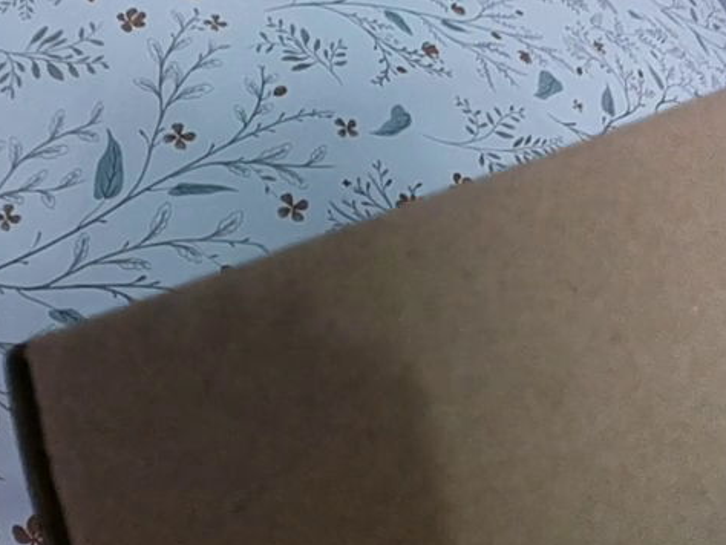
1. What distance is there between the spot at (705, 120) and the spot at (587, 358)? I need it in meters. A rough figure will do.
0.03 m
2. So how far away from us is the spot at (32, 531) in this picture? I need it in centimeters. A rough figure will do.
16 cm
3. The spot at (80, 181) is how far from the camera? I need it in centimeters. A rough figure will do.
20 cm
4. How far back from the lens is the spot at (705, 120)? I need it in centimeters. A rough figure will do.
5 cm
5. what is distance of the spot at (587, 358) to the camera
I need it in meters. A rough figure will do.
0.04 m
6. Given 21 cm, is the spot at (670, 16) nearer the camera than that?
no
